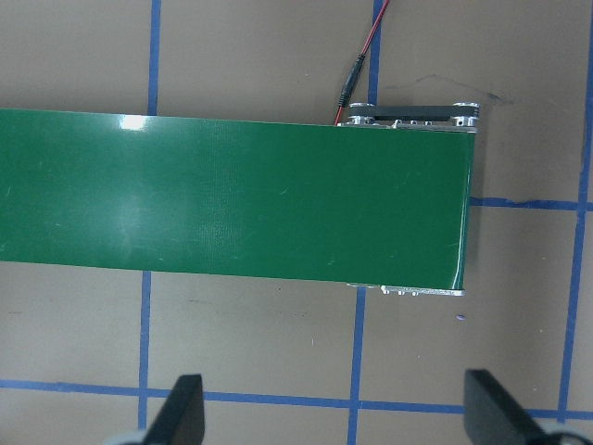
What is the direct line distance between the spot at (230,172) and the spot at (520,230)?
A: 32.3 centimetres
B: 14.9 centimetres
A
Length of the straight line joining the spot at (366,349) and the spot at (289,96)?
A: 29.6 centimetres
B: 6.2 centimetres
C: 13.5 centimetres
A
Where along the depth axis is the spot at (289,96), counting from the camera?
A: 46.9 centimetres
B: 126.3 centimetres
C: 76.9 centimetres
A
